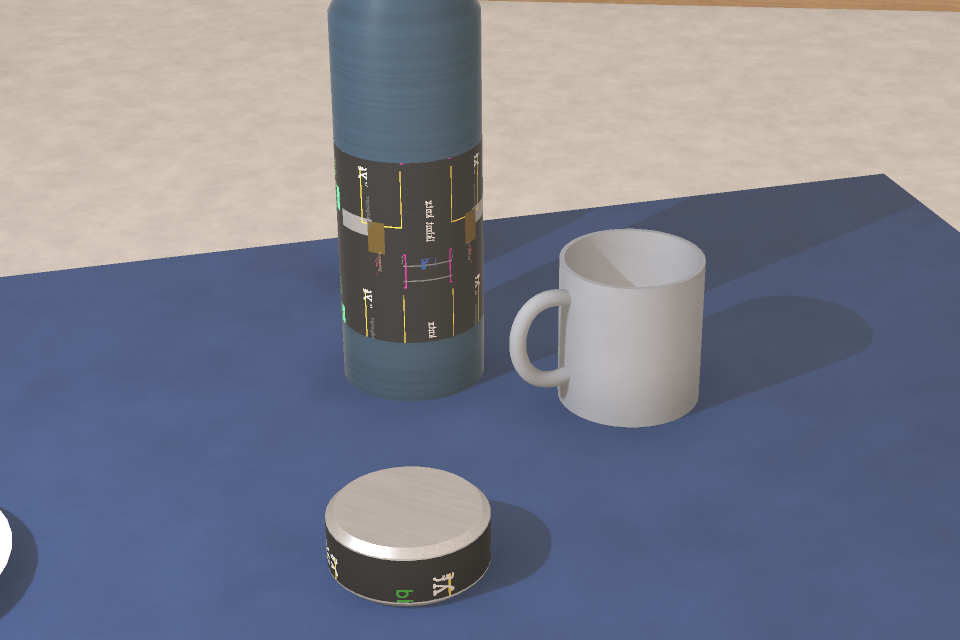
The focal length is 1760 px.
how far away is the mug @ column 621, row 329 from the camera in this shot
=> Around 101.5cm
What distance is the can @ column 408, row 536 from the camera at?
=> Around 87.8cm
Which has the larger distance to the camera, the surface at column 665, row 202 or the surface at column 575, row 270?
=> The surface at column 665, row 202
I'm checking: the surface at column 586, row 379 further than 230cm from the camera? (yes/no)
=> No
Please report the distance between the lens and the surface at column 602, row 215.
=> Around 132.7cm
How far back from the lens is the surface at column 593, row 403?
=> Around 104.4cm
